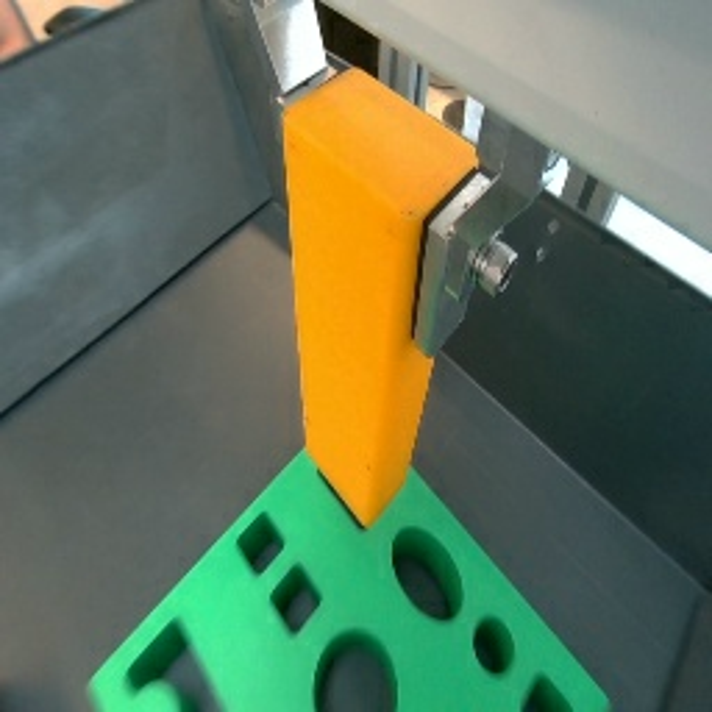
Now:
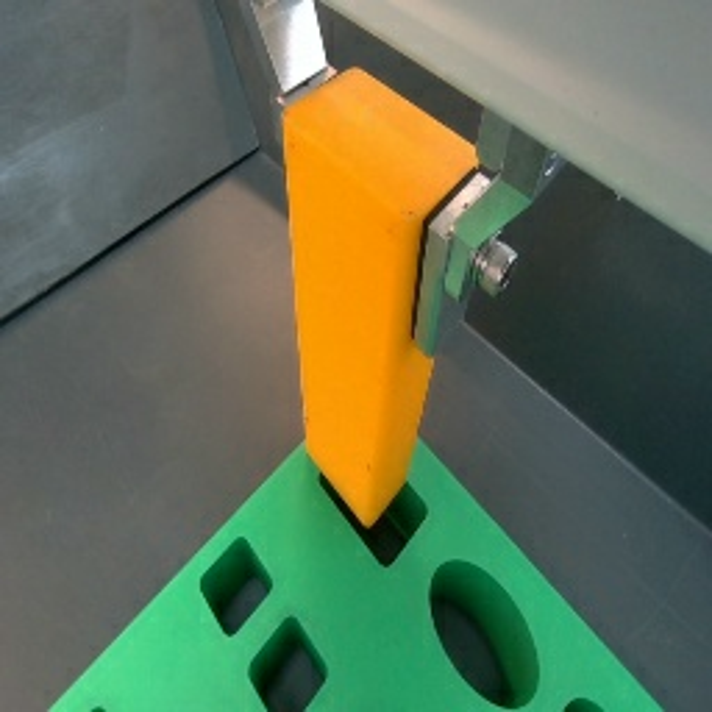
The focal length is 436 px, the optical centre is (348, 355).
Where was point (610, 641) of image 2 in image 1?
[530, 585]
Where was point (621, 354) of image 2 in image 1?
[547, 373]
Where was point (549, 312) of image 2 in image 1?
[496, 340]
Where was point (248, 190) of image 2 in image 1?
[264, 236]
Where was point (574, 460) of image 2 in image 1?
[515, 453]
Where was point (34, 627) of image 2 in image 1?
[122, 575]
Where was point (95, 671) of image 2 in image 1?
[172, 597]
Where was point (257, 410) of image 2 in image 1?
[273, 418]
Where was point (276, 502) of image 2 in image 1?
[287, 487]
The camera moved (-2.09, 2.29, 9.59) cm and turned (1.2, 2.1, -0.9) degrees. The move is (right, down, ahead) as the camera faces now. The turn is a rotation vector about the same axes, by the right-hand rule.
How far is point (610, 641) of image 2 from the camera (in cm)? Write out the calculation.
Same point in image 1: (530, 585)
Lens distortion: small, but non-square pixels can throw off triangulation
Depth ≈ 24.6 cm
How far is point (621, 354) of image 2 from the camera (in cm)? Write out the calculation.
Same point in image 1: (547, 373)
Lens distortion: small
Corrected for the turn = (547, 373) rotated by (-1.2, -2.1, 0.9) degrees = (528, 385)
Disparity in x = 528 - 621 = -93 px
Pixels from centre = 528 - 348 = 180 px
Depth = (focal length · move right - pixels from centre · move ahead) / disparity = (436 · (-2.09) - 180 · 9.59) / (-93) = (-911.24 - 1726.2) / (-93) = -2637.44 / (-93) = 28.4 cm
